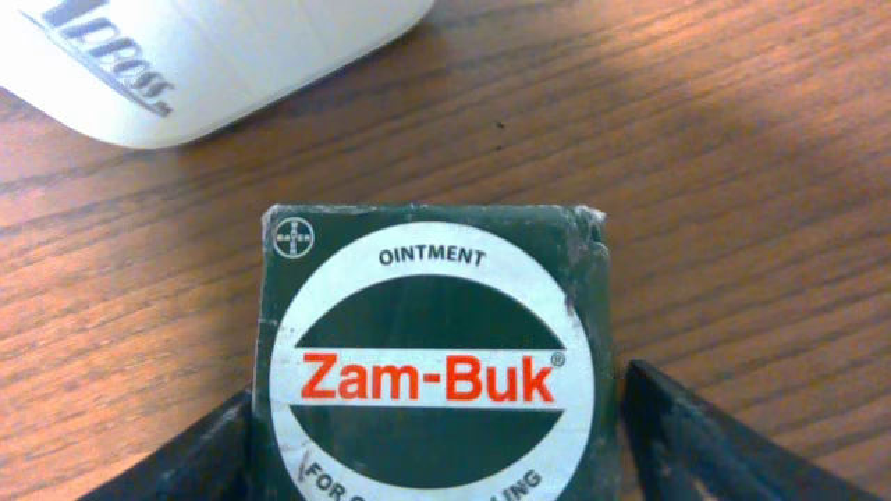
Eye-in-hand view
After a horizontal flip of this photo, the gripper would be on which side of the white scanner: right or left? left
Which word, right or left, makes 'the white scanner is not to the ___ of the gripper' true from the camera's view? right
